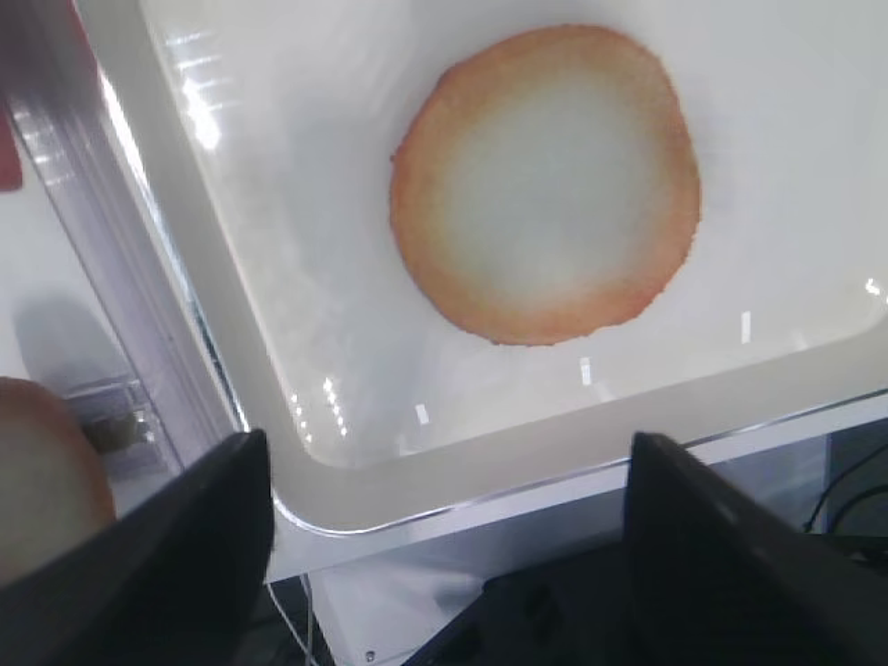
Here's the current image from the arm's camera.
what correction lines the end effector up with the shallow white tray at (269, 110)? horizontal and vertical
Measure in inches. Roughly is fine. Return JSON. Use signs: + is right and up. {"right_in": -2, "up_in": 2}
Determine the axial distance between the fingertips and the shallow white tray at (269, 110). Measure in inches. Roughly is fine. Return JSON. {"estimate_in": 4}
